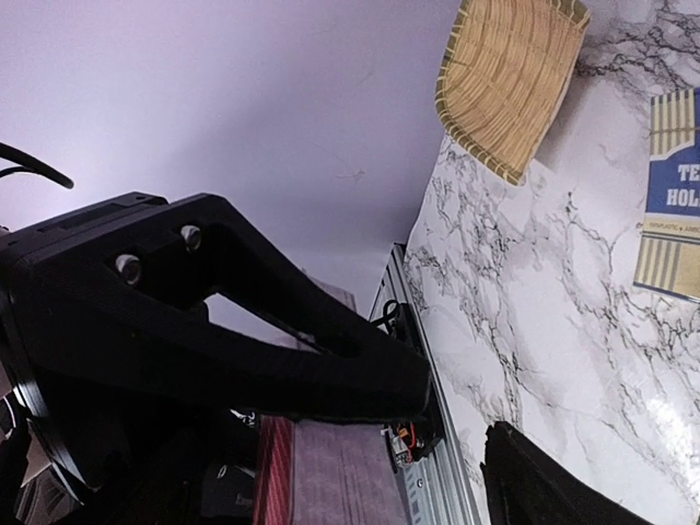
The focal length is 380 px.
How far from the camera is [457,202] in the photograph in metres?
0.380

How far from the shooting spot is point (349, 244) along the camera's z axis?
23.13 inches

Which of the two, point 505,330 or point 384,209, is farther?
point 384,209

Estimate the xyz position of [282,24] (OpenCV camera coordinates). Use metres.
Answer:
(-0.070, -0.282, 0.389)

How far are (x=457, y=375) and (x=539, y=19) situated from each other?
30.8 centimetres

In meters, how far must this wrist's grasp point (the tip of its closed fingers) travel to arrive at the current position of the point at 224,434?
0.059

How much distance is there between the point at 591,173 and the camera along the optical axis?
0.624ft

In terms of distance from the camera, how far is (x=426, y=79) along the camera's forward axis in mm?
439

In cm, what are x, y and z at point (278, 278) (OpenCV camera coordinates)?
(-1.5, 0.4, 8.6)

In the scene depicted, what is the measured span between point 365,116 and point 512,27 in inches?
9.26

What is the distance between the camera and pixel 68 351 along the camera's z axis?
0.054 metres

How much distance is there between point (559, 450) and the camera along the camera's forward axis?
7.10 inches

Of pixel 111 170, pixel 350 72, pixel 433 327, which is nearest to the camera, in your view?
pixel 433 327

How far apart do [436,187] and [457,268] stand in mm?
124

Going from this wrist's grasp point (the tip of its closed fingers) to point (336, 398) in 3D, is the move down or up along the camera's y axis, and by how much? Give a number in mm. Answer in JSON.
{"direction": "up", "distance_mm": 28}

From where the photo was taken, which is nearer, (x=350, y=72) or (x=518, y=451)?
(x=518, y=451)

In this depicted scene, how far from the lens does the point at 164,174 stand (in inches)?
19.42

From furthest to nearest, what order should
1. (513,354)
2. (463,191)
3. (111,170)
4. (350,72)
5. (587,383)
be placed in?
(111,170) > (350,72) > (463,191) > (513,354) > (587,383)

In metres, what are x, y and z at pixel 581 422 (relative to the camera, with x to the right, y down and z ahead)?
(0.136, 0.092, 0.170)

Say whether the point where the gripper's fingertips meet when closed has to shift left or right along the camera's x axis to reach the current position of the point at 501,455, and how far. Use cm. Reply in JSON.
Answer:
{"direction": "right", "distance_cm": 4.1}

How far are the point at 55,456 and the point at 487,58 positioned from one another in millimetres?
412

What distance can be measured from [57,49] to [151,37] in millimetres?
152

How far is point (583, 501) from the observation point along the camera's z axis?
52 mm

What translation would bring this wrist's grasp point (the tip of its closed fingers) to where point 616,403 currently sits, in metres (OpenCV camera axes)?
(0.141, 0.022, 0.055)

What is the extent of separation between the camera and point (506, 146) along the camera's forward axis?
24.5cm

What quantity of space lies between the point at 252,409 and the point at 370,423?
0.83 inches
